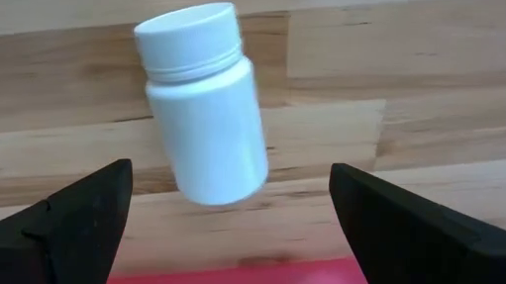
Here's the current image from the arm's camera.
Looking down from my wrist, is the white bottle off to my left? Yes
